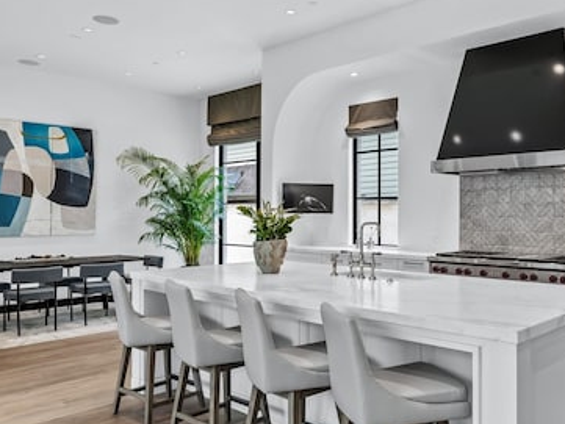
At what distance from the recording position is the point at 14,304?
25.0 ft

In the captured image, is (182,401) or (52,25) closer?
(182,401)

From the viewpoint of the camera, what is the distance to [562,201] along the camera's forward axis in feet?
16.5

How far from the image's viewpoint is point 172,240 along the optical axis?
969cm

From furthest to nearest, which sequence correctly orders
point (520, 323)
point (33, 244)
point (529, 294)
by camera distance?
point (33, 244), point (529, 294), point (520, 323)

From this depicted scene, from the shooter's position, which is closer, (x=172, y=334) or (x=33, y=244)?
(x=172, y=334)

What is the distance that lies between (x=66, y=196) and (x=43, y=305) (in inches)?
76.3

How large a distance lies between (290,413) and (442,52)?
4.21m

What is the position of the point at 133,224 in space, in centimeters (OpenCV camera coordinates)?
(-232, 21, 957)

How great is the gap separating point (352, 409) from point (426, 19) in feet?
13.8

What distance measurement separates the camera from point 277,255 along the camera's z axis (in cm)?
383

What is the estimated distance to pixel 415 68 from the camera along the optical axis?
629cm

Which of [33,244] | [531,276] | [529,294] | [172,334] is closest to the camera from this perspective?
[529,294]

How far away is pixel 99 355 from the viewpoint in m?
5.50

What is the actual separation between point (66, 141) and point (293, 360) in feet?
23.3

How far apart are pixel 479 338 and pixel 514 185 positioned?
3.77m

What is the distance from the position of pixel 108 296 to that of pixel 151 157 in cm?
265

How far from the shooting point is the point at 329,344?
228cm

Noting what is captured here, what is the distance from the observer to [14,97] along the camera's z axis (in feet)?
27.9

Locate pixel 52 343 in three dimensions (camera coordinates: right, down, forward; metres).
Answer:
(-2.27, 1.33, 6.11)

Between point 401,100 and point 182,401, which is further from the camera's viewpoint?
point 401,100

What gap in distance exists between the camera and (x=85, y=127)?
9086 mm

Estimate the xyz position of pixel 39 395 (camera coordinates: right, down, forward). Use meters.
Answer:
(-1.72, 1.32, 4.38)
